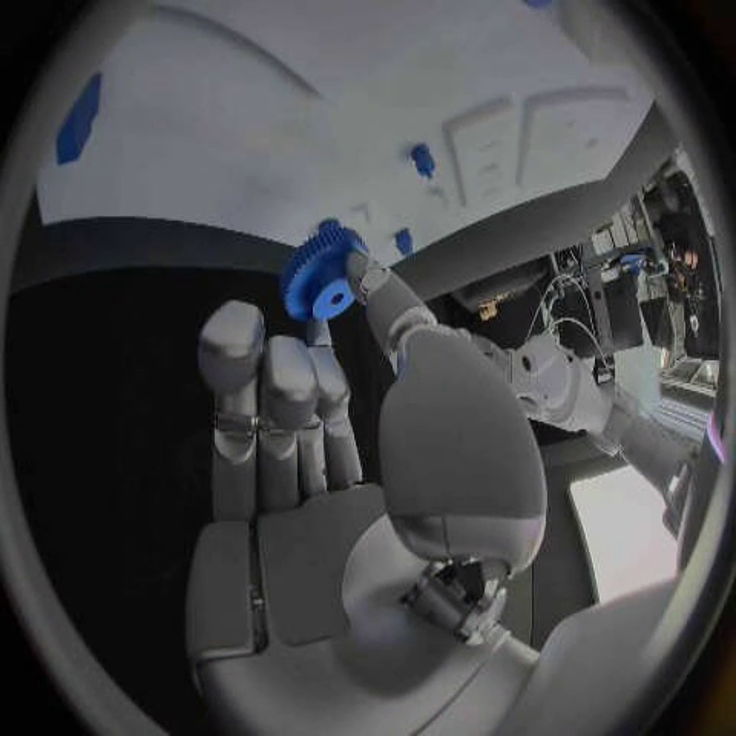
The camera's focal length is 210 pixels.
The surface at (427,192) and the surface at (480,250) sit about 27.1 centimeters from each other.
Checking the surface at (480,250) against the surface at (397,143), the one with less depth is the surface at (397,143).
Measured from the camera, the closer of the surface at (427,192) and the surface at (284,252) is the surface at (427,192).
The depth of the surface at (198,192) is 9.0 centimeters.
A straight line from the surface at (284,252) to the surface at (351,155) would be 12.7 centimeters long.
The scene depth at the surface at (351,155) is 11.3 centimeters.
distance from the surface at (397,143) to the surface at (471,200) is roughly 12.4 centimeters
